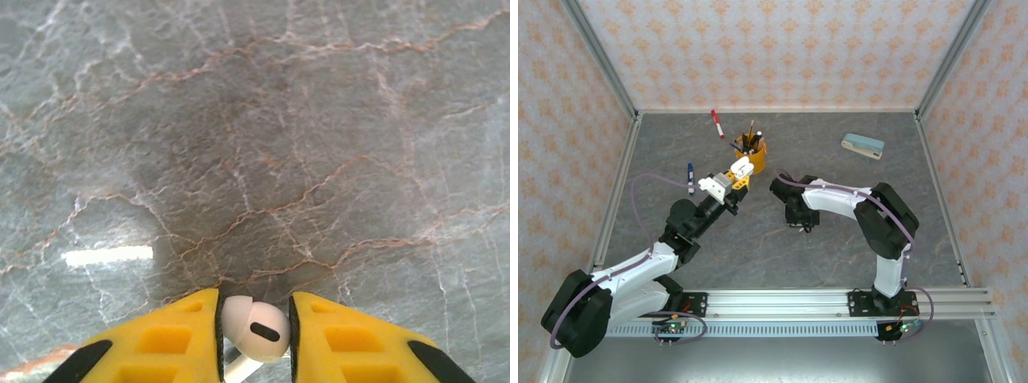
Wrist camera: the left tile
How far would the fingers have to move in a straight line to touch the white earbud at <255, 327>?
1.0 centimeters
